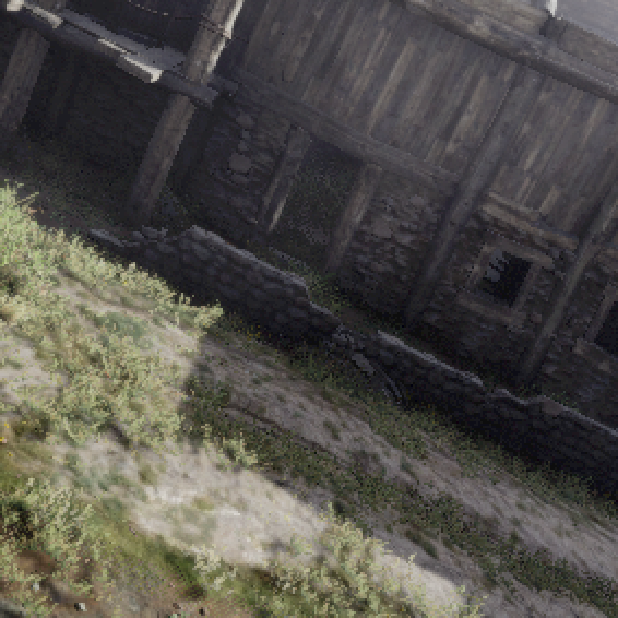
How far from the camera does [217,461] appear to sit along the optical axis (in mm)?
6128

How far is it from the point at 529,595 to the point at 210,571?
3559 mm

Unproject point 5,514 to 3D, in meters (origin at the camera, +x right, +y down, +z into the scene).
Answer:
(-2.04, 1.37, 4.47)

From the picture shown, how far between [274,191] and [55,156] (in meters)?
3.82

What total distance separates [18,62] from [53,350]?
18.7 feet

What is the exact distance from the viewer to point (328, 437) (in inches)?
302

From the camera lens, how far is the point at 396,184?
41.8 ft

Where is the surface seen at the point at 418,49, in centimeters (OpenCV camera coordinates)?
(179, -438, 1215)

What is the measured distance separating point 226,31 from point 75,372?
19.2ft

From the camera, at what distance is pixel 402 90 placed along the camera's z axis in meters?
12.3

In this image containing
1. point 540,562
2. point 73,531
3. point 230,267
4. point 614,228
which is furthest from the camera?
point 614,228

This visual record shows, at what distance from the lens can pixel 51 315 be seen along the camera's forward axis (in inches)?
268

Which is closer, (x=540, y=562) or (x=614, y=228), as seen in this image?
(x=540, y=562)

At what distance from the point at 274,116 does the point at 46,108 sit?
4.07m

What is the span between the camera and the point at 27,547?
14.3 feet

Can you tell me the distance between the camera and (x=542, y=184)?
12776 millimetres

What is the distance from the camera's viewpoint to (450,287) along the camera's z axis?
13.3 meters

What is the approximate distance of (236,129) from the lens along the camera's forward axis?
12.5 metres

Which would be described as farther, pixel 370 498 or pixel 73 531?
pixel 370 498

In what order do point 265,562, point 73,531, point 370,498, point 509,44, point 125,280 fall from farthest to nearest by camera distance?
point 509,44, point 125,280, point 370,498, point 265,562, point 73,531

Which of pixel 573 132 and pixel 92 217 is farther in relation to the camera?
pixel 573 132

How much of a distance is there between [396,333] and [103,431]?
7.88m

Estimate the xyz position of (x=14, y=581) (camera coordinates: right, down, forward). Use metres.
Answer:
(-1.75, 1.61, 3.95)
